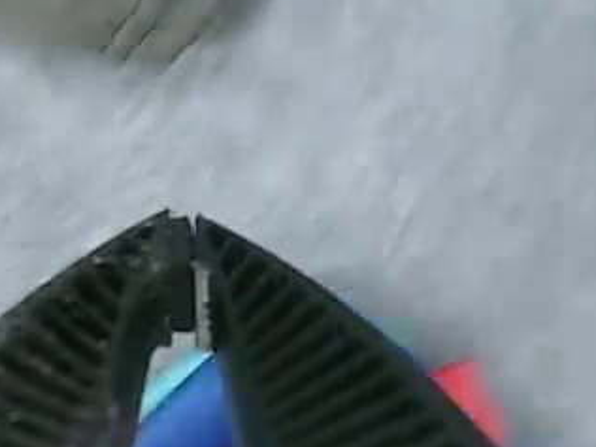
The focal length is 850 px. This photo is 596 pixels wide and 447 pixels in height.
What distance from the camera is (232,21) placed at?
22.6 cm

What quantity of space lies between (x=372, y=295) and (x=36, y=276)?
101mm

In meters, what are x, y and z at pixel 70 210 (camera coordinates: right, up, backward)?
(-0.065, 0.004, -0.242)

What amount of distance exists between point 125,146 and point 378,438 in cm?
16.0

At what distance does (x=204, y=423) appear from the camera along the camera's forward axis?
0.257m

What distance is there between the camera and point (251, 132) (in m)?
0.240

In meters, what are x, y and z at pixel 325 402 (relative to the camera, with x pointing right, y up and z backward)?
(0.003, -0.020, -0.098)

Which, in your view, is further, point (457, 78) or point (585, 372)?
point (585, 372)

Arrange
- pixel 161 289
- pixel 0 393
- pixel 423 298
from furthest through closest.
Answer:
pixel 423 298
pixel 161 289
pixel 0 393

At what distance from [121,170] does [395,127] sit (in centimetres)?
7.9

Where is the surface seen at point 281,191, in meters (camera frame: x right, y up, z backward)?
(-0.005, 0.009, -0.249)

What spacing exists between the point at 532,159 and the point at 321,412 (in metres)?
0.181

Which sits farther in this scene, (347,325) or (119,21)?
(119,21)

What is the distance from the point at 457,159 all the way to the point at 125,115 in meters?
0.097

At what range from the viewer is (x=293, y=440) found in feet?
0.304

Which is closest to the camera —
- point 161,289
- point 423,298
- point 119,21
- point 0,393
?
point 0,393

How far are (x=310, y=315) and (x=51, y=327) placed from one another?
0.033 metres

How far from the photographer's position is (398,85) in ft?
0.791

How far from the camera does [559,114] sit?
255 millimetres

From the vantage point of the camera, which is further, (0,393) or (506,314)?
(506,314)

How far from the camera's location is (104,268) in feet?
0.386

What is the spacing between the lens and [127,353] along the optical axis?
0.106 m

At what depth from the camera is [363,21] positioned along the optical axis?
9.11 inches
